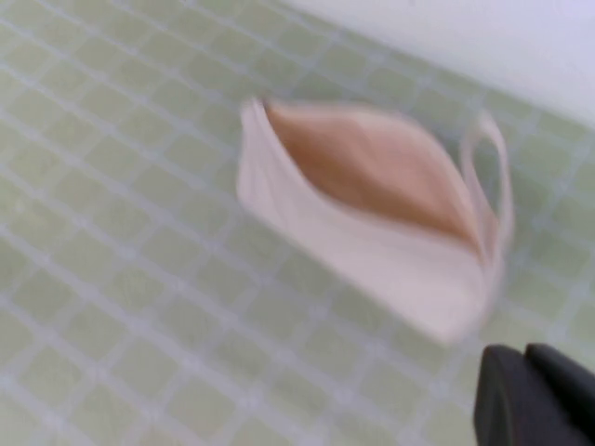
Query: Between the surface at 491,235 and the surface at 133,329, which is further from where the shot was taken?
Result: The surface at 133,329.
Query: How far is the surface at 525,235 from me, looking through this camera?
Result: 43.7 cm.
Query: Out of the surface at 119,167 and the surface at 273,402, which one is the farther away?
Result: The surface at 119,167.
Query: Judge whether the surface at 253,420 lies more than 77 cm away from the camera. Return a boolean.
Result: False
Query: What's the spatial distance between the surface at 491,235 and the surface at 253,420?
Result: 19.2 cm.
Query: is the camera less than 30 cm away from the surface at 273,169
Return a boolean.
Result: False
